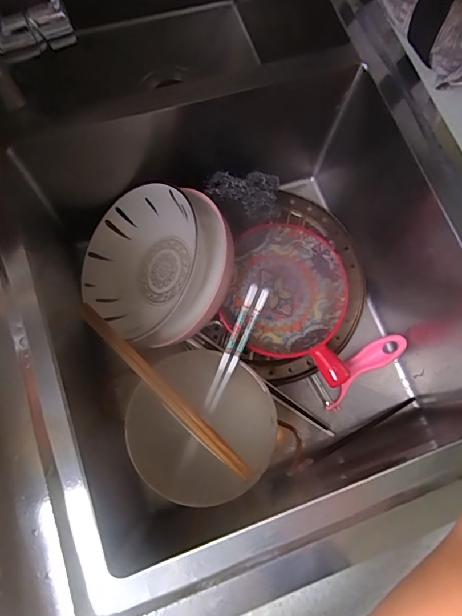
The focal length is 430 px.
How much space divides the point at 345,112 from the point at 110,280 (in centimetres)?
33.5

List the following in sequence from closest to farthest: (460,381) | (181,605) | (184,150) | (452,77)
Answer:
1. (181,605)
2. (452,77)
3. (460,381)
4. (184,150)

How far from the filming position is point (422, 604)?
0.17 meters

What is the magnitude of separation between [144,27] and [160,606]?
29.08 inches

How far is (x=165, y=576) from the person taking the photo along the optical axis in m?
0.29

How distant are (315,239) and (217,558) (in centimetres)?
34.0

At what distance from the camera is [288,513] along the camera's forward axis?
0.31 metres

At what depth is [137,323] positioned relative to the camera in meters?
0.49

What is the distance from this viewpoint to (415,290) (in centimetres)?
48.5

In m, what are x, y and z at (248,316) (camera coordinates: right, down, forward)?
(0.018, 0.009, 0.425)

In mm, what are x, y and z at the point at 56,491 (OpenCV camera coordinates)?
(-126, 132, 306)

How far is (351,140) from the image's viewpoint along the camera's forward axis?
1.726 feet

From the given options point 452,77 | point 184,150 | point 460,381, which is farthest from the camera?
point 184,150

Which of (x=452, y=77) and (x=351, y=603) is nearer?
(x=351, y=603)

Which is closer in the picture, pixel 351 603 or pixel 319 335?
pixel 351 603

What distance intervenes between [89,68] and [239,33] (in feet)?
0.86

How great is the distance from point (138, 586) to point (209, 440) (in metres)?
0.15

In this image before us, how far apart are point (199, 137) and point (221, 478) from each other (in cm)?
38.4

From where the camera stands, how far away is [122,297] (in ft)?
1.69

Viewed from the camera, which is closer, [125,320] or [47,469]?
[47,469]

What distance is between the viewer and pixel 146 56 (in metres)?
0.68

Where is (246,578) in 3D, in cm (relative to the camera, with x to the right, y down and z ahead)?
(1.1, 18.8, 29.6)

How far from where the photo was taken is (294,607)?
291mm
